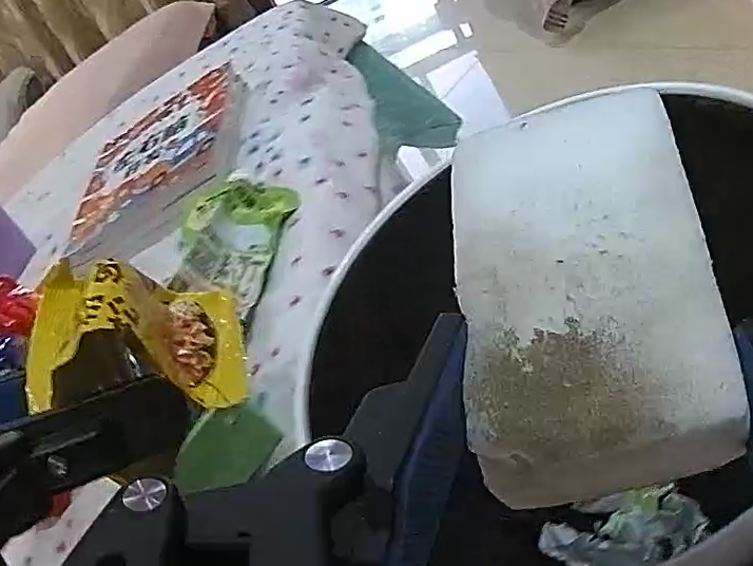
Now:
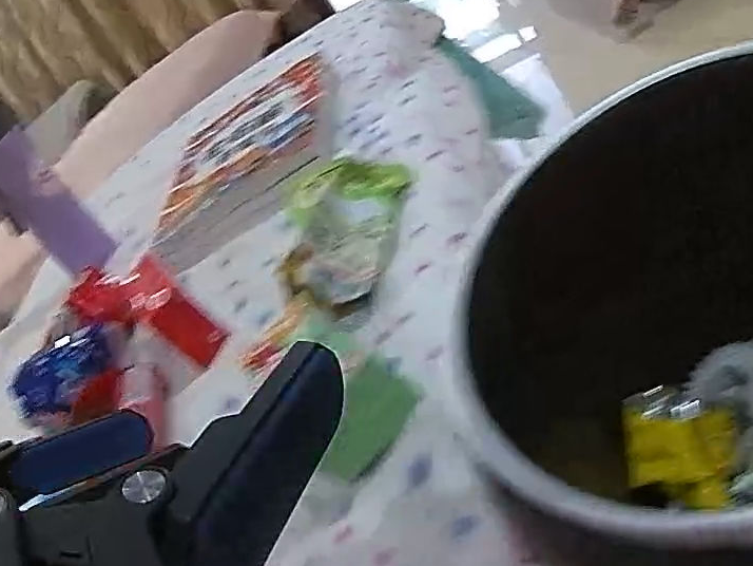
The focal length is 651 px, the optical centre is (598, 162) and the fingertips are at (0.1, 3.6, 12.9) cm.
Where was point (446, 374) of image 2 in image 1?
[298, 412]
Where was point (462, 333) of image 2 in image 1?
[311, 377]
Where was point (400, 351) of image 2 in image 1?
[267, 386]
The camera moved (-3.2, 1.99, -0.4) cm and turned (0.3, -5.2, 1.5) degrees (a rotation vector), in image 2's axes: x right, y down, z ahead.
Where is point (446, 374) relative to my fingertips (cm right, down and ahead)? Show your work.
Same point in image 1: (298, 412)
Lens distortion: too large to triangulate
Depth ~ 19.6 cm
Right of the camera ~ -4.8 cm
Down from the camera ~ 6.7 cm
Offset = (right, down, depth) - fingertips = (-4.8, 6.7, 19.6) - (0.1, 3.6, 12.9) = (-4.9, 3.1, 6.7) cm
Is that point where the fingertips would close? no
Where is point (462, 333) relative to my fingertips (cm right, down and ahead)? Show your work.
Same point in image 1: (311, 377)
Lens distortion: too large to triangulate
Depth ~ 21.3 cm
Right of the camera ~ -4.6 cm
Down from the camera ~ 5.8 cm
Offset = (right, down, depth) - fingertips = (-4.6, 5.8, 21.3) - (0.1, 3.6, 12.9) = (-4.7, 2.2, 8.4) cm
Is that point where the fingertips would close? no
